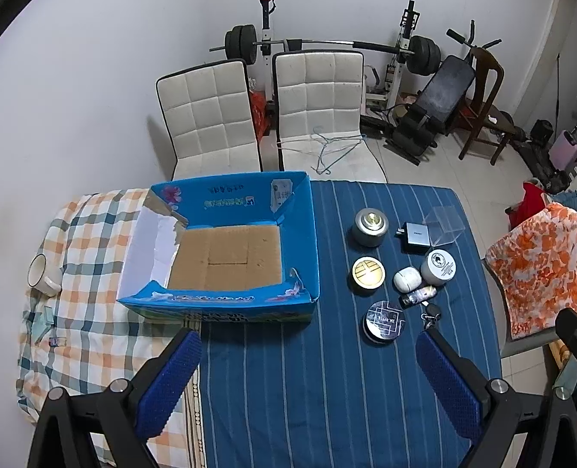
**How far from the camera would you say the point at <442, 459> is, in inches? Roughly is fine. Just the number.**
11

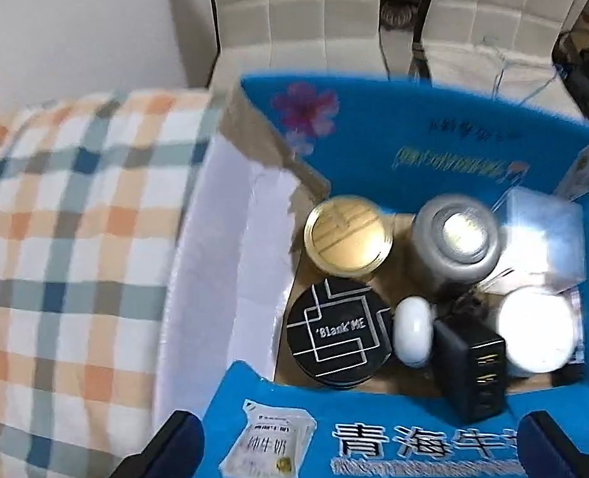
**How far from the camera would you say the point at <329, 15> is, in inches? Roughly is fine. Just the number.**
32

